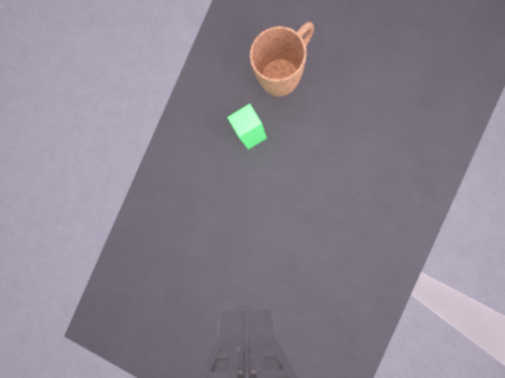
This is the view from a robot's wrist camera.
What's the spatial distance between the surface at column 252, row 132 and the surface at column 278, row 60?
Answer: roughly 6.6 inches
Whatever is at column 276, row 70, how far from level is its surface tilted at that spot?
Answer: roughly 0 degrees
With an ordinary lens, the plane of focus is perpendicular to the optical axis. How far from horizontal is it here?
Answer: roughly 7 degrees
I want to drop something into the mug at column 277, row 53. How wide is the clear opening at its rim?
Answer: roughly 3.0 inches
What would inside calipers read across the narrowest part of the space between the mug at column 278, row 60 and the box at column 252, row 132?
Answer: roughly 1.8 inches
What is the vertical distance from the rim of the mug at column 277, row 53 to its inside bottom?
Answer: roughly 3.2 inches
